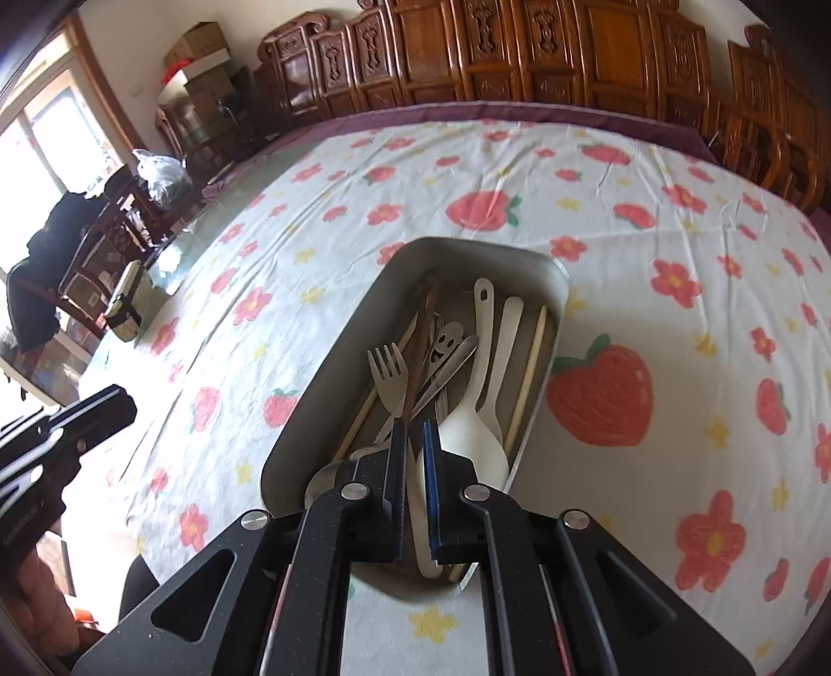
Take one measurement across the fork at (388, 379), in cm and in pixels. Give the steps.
True span ≈ 2.3 cm
Endpoints: (375, 384), (408, 373)
Span in the image = √((408 − 375)² + (384 − 373)²) = 35 px
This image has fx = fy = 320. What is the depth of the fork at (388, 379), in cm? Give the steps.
Distance = focal length × true span / span in the image = 320 × 2.3 / 35 = 21.0 cm
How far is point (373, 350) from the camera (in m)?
0.219
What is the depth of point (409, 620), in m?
0.138
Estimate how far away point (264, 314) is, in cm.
31.1
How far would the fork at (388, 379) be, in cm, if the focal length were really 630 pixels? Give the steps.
Distance = focal length × true span / span in the image = 630 × 2.3 / 35 = 41.4 cm
